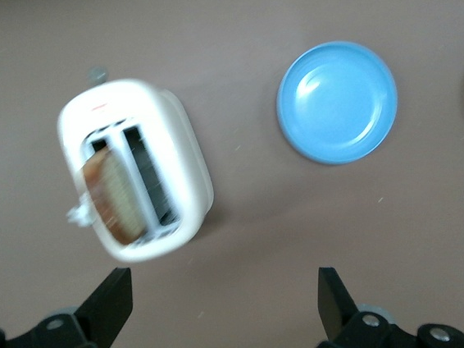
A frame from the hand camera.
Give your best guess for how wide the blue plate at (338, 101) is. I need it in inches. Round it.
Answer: 8
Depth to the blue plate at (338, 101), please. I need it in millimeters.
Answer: 539
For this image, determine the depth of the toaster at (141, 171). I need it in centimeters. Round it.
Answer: 39
